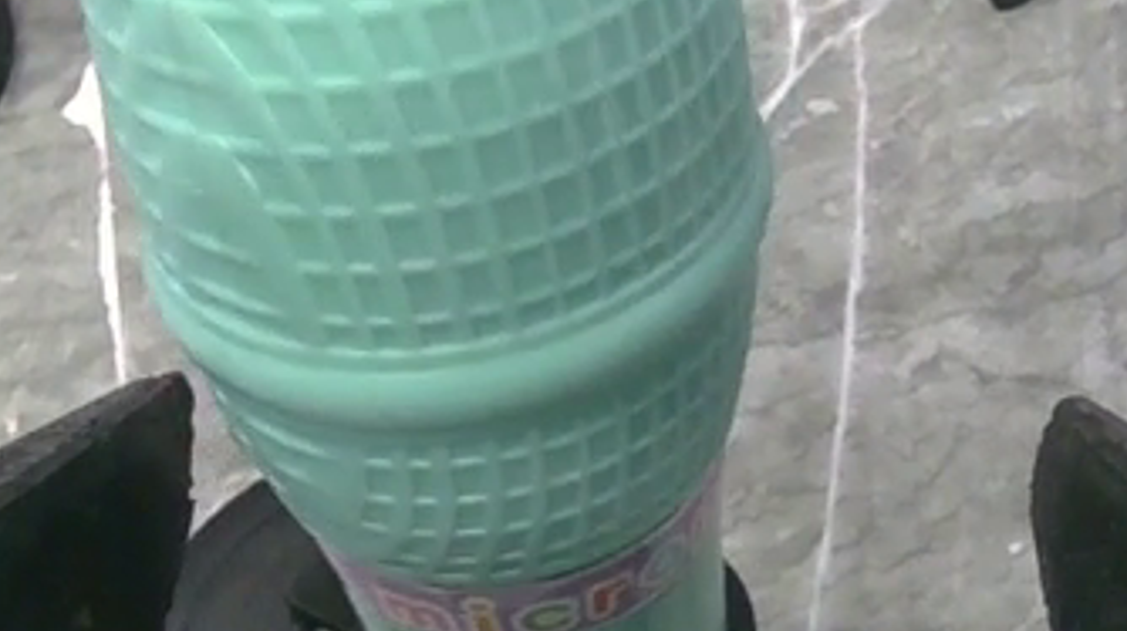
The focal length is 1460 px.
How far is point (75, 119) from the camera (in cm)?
38.8
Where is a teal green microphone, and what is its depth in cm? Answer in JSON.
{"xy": [409, 75], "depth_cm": 7.8}
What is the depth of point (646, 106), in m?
0.087
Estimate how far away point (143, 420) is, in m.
0.135
